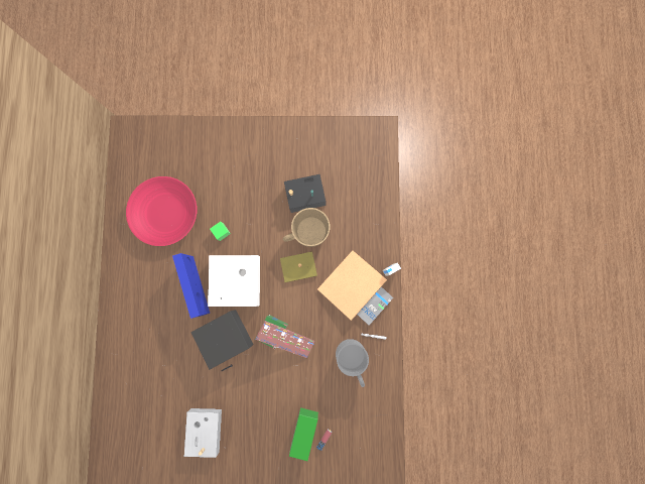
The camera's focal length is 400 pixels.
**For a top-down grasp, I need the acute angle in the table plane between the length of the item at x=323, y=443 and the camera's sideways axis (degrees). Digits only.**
58

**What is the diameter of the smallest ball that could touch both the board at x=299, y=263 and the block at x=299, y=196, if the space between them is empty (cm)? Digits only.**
11.2

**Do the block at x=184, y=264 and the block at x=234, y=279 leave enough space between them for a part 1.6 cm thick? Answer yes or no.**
No.

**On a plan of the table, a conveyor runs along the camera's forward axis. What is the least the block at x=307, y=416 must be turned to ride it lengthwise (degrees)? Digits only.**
14

